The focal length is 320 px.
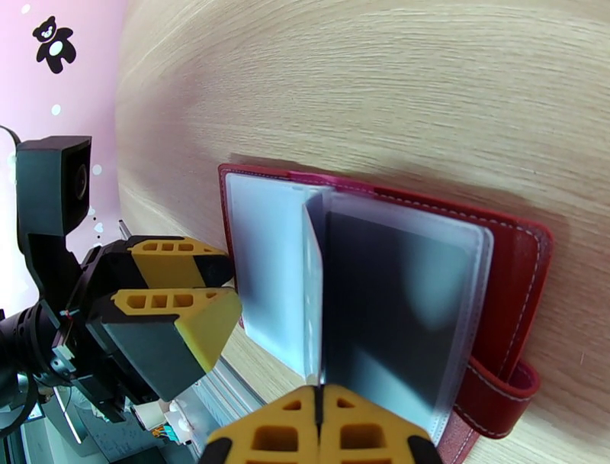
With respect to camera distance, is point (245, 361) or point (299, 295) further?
point (245, 361)

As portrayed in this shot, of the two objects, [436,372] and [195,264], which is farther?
[195,264]

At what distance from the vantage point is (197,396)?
1.314 feet

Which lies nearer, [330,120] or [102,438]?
[330,120]

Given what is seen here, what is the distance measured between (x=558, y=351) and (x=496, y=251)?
0.04m

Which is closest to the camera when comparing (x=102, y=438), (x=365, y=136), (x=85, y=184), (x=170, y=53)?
(x=365, y=136)

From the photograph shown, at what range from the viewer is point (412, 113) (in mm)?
87

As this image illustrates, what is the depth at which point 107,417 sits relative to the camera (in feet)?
0.40

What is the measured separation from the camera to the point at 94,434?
2.17 m

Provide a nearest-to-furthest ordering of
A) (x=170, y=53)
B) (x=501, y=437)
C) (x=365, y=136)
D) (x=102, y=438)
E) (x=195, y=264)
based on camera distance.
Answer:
(x=501, y=437), (x=365, y=136), (x=195, y=264), (x=170, y=53), (x=102, y=438)

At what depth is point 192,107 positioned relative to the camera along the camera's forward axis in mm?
198

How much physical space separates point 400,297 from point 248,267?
9.3 centimetres

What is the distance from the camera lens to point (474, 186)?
7.9 centimetres

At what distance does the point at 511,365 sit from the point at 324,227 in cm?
7.5

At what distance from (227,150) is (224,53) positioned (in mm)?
59

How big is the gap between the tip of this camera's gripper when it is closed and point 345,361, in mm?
27

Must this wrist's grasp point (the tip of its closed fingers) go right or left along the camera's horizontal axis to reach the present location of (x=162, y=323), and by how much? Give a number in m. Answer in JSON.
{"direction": "left", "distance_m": 0.067}

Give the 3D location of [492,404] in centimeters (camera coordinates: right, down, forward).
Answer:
(4.8, 4.5, 6.9)

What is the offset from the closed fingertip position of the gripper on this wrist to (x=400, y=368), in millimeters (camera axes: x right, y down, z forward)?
(25, -8, 5)

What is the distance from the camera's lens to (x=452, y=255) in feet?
0.24

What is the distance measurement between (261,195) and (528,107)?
0.360 feet

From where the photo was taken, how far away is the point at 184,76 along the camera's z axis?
0.661ft

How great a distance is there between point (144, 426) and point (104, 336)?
0.80 m

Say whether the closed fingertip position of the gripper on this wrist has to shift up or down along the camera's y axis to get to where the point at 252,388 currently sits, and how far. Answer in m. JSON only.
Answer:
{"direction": "down", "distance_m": 0.070}

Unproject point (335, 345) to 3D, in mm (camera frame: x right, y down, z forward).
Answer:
(7, 40, 117)

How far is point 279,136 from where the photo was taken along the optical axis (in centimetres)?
13.5

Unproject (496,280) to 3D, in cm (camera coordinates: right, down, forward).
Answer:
(4.7, 1.0, 7.3)
